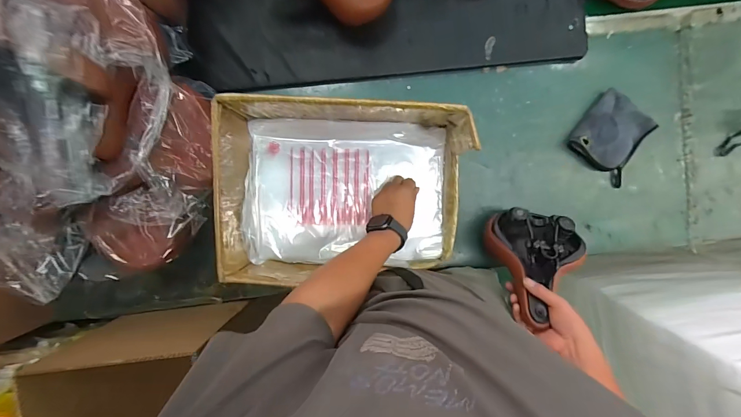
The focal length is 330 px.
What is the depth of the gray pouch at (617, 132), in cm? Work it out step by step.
Edges: (637, 107), (589, 164)
True size ≈ 16.6 cm
Size in the image = √((637 − 589)² + (164 − 107)²) = 75 px
Distance from the camera = focal length × true size / size in the image = 330 × 16.6 / 75 = 73.0 cm
